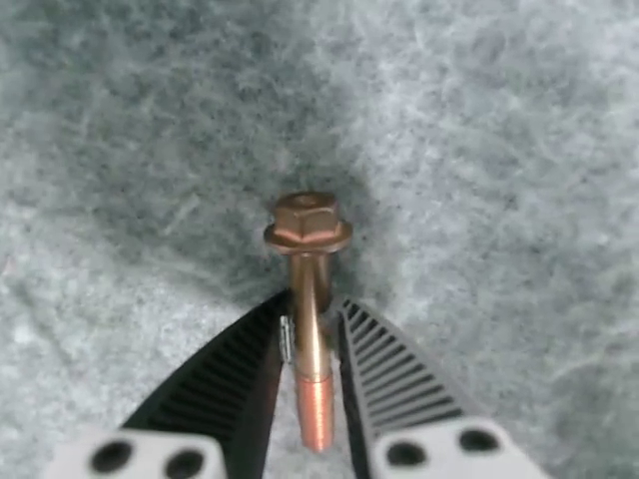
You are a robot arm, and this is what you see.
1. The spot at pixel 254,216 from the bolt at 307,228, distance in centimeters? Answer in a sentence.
Measured point to point, the spot at pixel 254,216 and the bolt at 307,228 are 1.8 centimeters apart.
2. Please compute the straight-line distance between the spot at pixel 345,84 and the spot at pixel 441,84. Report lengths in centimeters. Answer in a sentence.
The distance separating the spot at pixel 345,84 and the spot at pixel 441,84 is roughly 2.2 centimeters.
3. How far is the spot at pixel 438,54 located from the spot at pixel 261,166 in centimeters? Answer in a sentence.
Taking depth into account, the spot at pixel 438,54 and the spot at pixel 261,166 are 4.7 centimeters apart.
